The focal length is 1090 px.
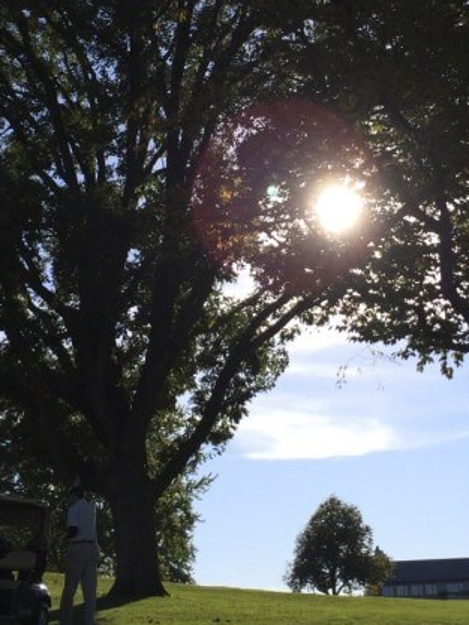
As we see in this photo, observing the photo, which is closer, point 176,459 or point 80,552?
point 80,552

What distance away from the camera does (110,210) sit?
81.9 ft

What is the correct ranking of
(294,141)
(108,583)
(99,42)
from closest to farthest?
(294,141) < (99,42) < (108,583)

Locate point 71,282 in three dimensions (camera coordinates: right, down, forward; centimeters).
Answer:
(-397, -77, 2703)

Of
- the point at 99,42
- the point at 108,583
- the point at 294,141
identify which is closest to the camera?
the point at 294,141

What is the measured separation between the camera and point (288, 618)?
24882mm

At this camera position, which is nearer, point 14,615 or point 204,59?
point 14,615

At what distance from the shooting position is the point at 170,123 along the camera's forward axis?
2369 centimetres

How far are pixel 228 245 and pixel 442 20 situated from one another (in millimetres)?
6589

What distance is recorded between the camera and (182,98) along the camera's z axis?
28.4m

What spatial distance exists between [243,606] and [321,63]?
15.0 metres

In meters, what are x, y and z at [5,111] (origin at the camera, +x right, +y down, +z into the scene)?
(-5.68, -5.00, 27.13)

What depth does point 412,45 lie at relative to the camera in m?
16.6

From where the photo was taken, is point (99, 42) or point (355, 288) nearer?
point (355, 288)

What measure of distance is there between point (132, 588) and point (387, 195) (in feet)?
45.4

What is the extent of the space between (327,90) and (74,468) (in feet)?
46.7

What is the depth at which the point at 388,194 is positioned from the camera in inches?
739

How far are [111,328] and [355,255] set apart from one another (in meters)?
9.96

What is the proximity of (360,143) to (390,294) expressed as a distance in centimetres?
280

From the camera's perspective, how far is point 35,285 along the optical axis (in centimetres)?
2634

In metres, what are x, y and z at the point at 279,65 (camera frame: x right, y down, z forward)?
(0.88, -4.88, 21.18)

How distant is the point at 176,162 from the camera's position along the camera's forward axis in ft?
90.9

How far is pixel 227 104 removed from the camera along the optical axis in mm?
25328
